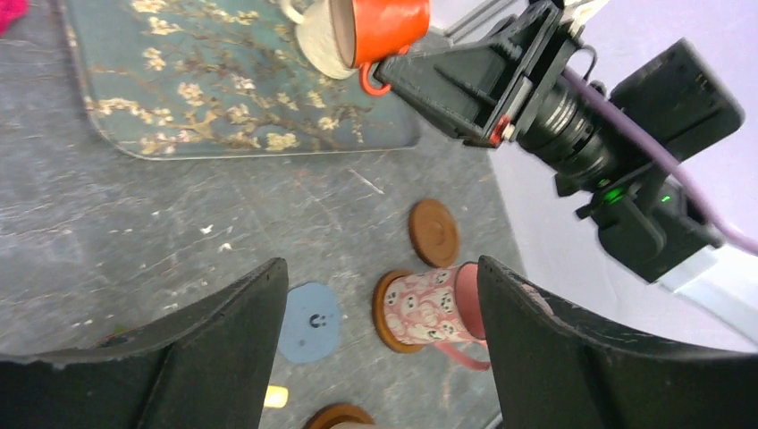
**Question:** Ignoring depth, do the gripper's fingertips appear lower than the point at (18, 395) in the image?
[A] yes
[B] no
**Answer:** B

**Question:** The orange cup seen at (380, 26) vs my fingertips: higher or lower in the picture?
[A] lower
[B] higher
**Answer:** B

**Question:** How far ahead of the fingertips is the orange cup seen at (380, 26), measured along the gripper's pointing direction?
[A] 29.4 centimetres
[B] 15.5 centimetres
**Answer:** B

